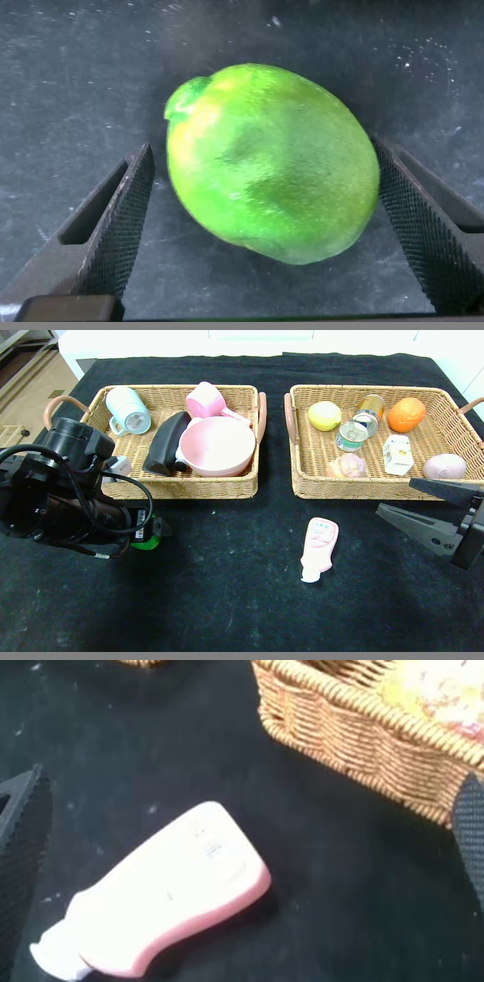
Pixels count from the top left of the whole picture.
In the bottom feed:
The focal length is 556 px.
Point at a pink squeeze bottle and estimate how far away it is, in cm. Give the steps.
Position in the image: (173, 889)
Opposite edges: (53, 975), (246, 838)
Size in pixels = √((246 - 53)² + (975 - 838)²) = 237 px
Actual size ≈ 11.1 cm
Distance from the camera = focal length · actual size / size in pixels = 556 · 11.1 / 237 = 26.0 cm
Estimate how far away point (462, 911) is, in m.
0.24
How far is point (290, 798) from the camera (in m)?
0.29
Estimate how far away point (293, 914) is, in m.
0.26
